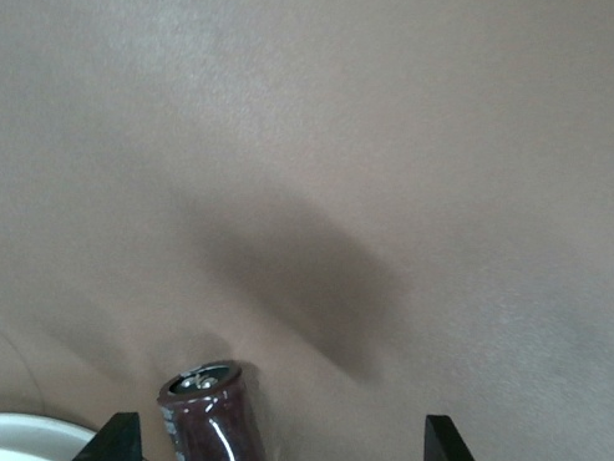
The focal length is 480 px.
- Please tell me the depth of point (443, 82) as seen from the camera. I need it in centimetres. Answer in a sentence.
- From the lens, point (443, 82) is about 16.4 centimetres away.
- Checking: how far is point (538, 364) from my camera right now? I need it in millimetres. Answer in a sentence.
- The estimated depth of point (538, 364) from the camera is 175 millimetres.
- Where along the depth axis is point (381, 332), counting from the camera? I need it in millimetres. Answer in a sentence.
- From the lens, point (381, 332) is about 175 millimetres away.
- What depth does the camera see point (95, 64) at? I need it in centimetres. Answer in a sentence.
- The camera is separated from point (95, 64) by 16.6 centimetres.
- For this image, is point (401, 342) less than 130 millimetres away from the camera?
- no
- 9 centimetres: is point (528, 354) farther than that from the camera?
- yes
